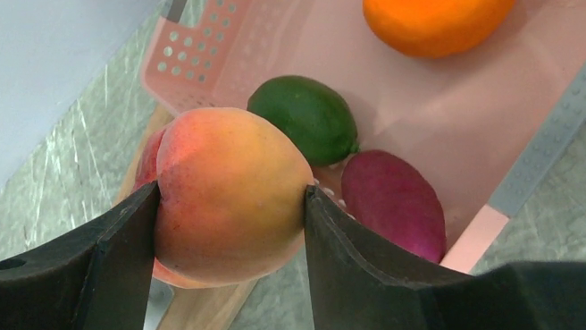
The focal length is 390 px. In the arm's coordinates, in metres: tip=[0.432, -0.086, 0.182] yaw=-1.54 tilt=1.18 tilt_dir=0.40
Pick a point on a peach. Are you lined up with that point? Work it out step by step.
Peach: pixel (232, 154)
Where the gripper would land if lowered straight down: (232, 191)
Gap right in the image ≈ 0.014 m
Gap up in the image ≈ 0.012 m
Image right, in the arm's axes = (cos(yaw), sin(yaw)) = (cos(-1.54), sin(-1.54)) = (0.031, -1.000)
Image up, in the arm's axes = (-sin(yaw), cos(yaw)) = (1.000, 0.031)
Move = gap right · image right + gap up · image up = 0.014 · (0.031, -1.000) + 0.012 · (1.000, 0.031) = (0.012, -0.014) m
Target = tip + move = (0.432, -0.086) + (0.012, -0.014) = (0.444, -0.100) m
Distance to move = √(0.012² + (-0.014)²) = 0.018 m
Lined up (within 0.02 m)? 0.018 < 0.02, so yes
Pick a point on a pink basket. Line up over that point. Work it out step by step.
Pink basket: pixel (237, 29)
Where the gripper would land if lowered straight down: (232, 191)
Gap right in the image ≈ -0.144 m
Gap up in the image ≈ 0.170 m
Image right, in the arm's axes = (cos(yaw), sin(yaw)) = (cos(-1.54), sin(-1.54)) = (0.031, -1.000)
Image up, in the arm's axes = (-sin(yaw), cos(yaw)) = (1.000, 0.031)
Move = gap right · image right + gap up · image up = -0.144 · (0.031, -1.000) + 0.170 · (1.000, 0.031) = (0.166, 0.149) m
Target = tip + move = (0.432, -0.086) + (0.166, 0.149) = (0.598, 0.063) m
Distance to move = √(0.166² + 0.149²) = 0.223 m
Already lined up (within 0.02 m)? 0.223 ≥ 0.02, so no
